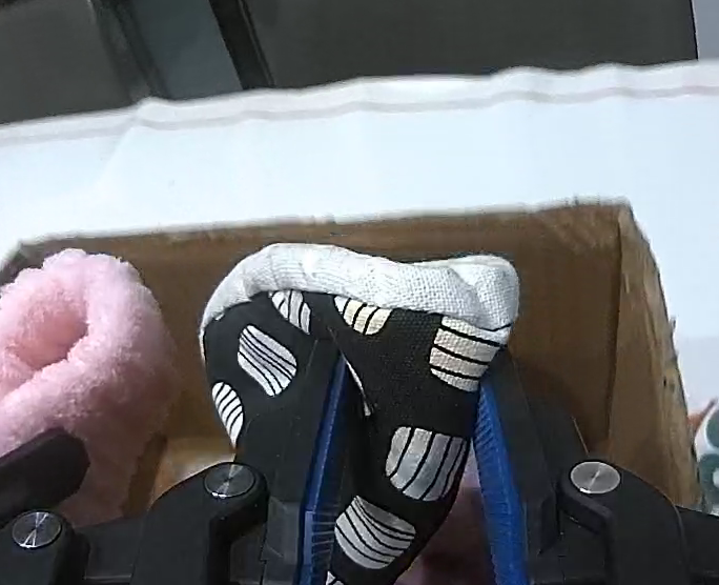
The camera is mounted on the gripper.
Q1. From this vantage point, how far off is point <331, 91>? Round it.
A1. Its depth is about 52 centimeters.

Q2. Could you estimate how far point <301, 62> is from the camera? Round it.
A2. 55 centimeters.

Q3. What is the distance between the camera and point <333, 486>? Round it.
A3. 9 centimeters from the camera.

